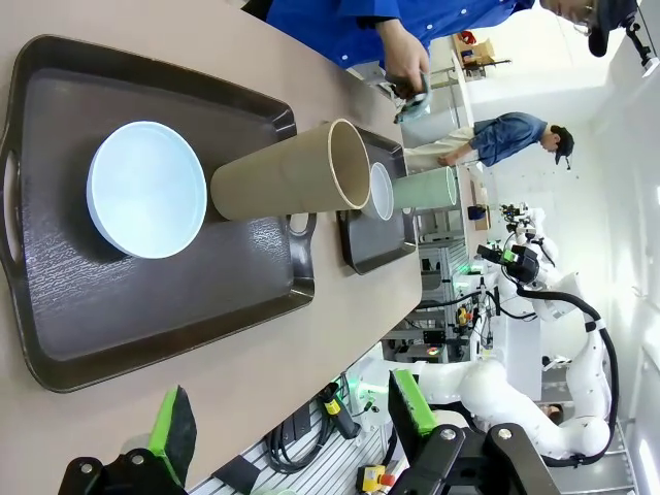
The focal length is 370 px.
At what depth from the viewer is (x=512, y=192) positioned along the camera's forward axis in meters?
4.419

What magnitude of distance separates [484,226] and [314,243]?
7.376ft

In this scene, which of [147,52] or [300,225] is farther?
[300,225]

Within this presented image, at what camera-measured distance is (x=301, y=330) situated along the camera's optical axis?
21.39 inches

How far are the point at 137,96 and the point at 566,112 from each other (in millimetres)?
4255

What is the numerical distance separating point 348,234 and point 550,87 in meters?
3.445

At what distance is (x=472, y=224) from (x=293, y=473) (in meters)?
2.030

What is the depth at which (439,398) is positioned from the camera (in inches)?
34.91

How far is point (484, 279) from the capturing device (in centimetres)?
234.0

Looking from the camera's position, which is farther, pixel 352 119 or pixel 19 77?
pixel 352 119

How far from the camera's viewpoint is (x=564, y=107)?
10.215ft

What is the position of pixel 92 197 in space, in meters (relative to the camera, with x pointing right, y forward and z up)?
(-0.163, 0.230, 0.041)

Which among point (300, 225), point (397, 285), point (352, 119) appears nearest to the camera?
point (300, 225)

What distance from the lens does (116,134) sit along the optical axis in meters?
0.248

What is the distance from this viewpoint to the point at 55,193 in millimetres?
250

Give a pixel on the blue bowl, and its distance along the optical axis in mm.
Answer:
(147, 188), 301 mm

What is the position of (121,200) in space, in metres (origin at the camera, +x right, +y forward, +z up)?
(-0.165, 0.277, 0.045)

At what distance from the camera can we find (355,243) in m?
0.706
